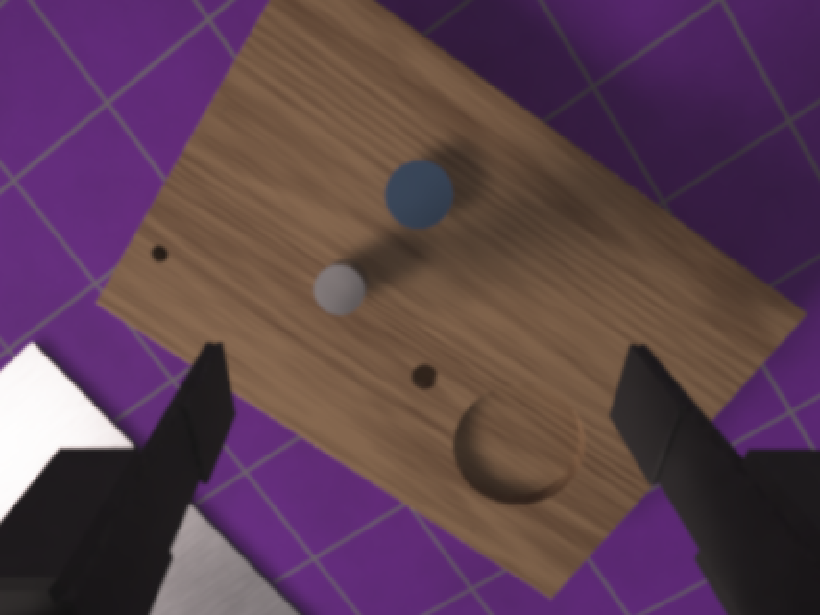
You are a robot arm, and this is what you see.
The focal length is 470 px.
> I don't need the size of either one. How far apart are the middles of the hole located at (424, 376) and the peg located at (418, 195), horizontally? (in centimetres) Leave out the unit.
5.9
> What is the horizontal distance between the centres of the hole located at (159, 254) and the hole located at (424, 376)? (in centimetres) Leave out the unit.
9.5
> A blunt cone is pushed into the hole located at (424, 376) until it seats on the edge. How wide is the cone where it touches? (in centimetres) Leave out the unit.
0.9
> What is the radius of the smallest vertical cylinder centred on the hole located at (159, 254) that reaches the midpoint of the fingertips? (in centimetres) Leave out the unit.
8.9
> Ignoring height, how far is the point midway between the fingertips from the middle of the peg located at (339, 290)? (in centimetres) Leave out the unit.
3.1
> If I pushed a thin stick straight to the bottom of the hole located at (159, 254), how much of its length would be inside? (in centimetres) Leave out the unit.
0.9
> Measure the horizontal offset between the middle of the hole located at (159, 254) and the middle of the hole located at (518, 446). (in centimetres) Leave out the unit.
13.5
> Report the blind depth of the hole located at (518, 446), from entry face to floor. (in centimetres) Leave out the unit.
0.5
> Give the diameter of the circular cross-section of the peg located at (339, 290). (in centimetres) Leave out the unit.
1.5
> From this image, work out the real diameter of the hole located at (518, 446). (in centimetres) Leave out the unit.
4.4
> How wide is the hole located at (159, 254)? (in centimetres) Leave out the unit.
0.6
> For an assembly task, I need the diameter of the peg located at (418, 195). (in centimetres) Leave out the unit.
2.0
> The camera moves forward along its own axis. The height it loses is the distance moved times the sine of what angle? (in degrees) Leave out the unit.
76
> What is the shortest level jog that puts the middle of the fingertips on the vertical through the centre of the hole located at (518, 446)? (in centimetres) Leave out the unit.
5.0
